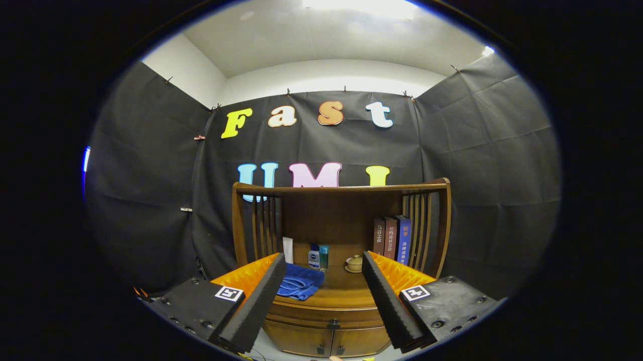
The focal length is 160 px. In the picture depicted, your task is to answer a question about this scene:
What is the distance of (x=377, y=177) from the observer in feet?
3.54

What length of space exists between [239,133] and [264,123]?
9.27 inches

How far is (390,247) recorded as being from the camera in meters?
0.48

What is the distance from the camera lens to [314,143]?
3.838 ft

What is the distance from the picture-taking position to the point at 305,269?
1.636ft

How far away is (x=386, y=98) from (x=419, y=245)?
151.0 centimetres

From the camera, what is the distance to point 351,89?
1.38m

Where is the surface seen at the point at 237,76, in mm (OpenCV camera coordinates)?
(-1314, -1909, 1620)

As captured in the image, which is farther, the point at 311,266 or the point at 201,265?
the point at 201,265

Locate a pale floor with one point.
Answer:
[266, 346]

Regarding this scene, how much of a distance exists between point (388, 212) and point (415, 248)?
229mm

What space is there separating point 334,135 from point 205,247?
146.6 centimetres

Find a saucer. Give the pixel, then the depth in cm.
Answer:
(350, 269), 56.4 cm

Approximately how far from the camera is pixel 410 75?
1.41 metres

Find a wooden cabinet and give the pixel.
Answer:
(329, 320)

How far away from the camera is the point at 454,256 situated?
2.169 ft

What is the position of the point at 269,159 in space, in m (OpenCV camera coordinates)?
(-0.404, -0.231, 1.134)

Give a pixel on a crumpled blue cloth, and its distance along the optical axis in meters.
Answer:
(301,282), 0.401 meters

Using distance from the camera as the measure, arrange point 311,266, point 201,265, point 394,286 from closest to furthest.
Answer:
point 394,286 < point 311,266 < point 201,265

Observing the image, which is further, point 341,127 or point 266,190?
point 341,127

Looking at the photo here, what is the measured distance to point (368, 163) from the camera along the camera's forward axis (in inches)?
43.69
